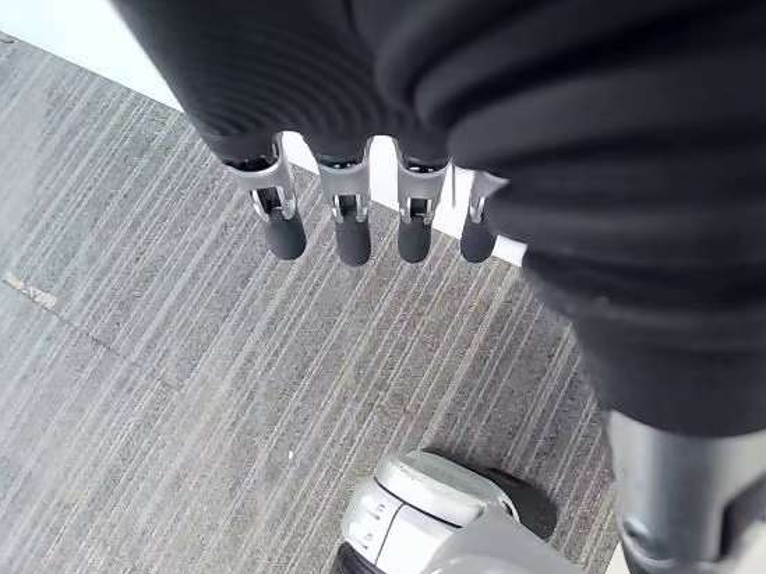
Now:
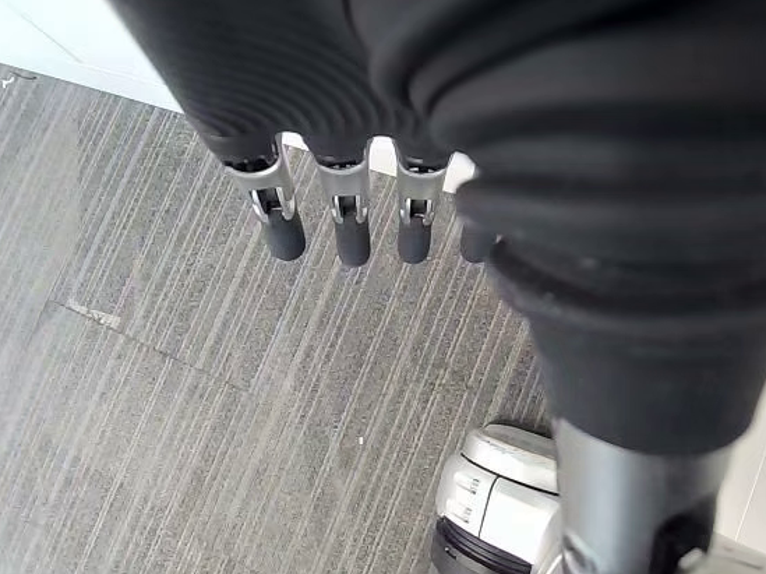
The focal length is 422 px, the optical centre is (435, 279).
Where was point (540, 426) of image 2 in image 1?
[470, 458]
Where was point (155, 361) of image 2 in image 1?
[87, 347]
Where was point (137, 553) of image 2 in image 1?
[35, 551]
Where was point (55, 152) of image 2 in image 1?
[18, 120]
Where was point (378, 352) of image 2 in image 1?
[322, 366]
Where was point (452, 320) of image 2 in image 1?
[399, 343]
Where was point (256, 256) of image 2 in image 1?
[210, 253]
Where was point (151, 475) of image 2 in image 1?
[62, 468]
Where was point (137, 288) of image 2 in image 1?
[80, 270]
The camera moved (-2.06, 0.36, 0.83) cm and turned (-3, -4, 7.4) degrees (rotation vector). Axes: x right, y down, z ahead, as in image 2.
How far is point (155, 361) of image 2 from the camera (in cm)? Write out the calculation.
Match in image 1: (87, 347)
Lens distortion: small
Without the rotation = (87, 347) rotated by (3, 4, -7.4) degrees = (146, 361)
Shift in x = 146 - 155 = -9 px, too small to triangulate
Depth ~ 61.3 cm
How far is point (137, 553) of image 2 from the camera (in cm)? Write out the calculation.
Match in image 1: (35, 551)
Lens distortion: small
Without the rotation = (35, 551) rotated by (3, 4, -7.4) degrees = (132, 549)
Shift in x = 132 - 137 = -5 px, too small to triangulate
Depth ~ 58.8 cm
